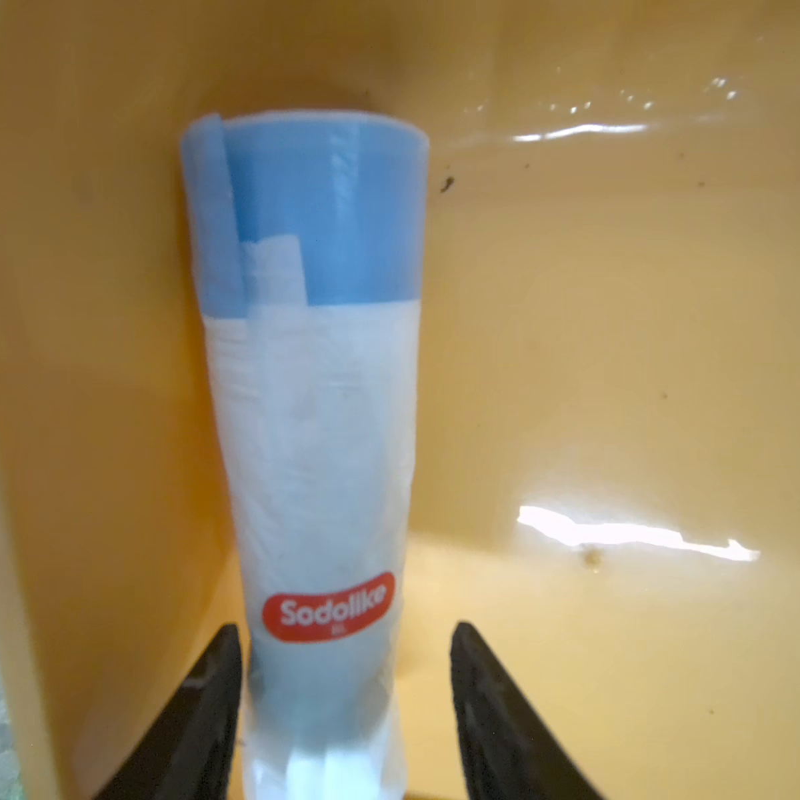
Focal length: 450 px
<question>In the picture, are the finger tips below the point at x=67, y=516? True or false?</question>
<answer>True.</answer>
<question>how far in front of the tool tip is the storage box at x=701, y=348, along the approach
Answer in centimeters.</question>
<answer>Around 3.8 cm.</answer>
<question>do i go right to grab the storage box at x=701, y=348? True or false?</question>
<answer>True.</answer>
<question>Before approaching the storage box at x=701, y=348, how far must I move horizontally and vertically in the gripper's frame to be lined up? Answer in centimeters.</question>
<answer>Right: 8.5 cm and up: 4.8 cm.</answer>
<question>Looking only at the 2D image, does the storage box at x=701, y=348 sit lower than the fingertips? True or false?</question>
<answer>False.</answer>
